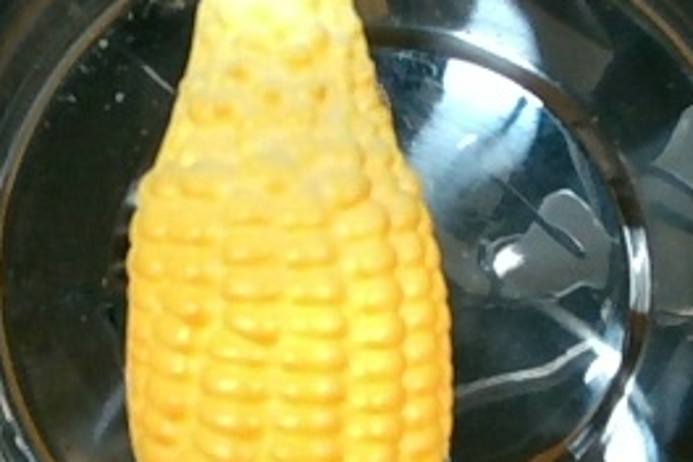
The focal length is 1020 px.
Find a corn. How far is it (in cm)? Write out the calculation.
Location: (292, 321)
Endpoints: (129, 311), (447, 311)
Span in the image = 447 − 129 = 318 px
Real span ≈ 3.9 cm
Depth = focal length × real span / span in the image = 1020 × 3.9 / 318 = 12.5 cm
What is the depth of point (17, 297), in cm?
22.7
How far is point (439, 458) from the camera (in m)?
0.12
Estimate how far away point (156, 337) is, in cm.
12.2
